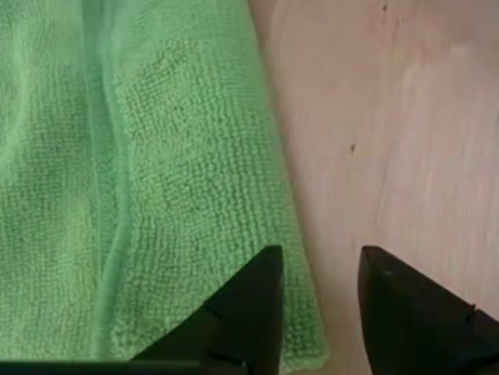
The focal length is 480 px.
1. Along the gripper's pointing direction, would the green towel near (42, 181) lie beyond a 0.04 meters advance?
yes
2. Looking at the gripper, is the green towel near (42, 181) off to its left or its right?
left
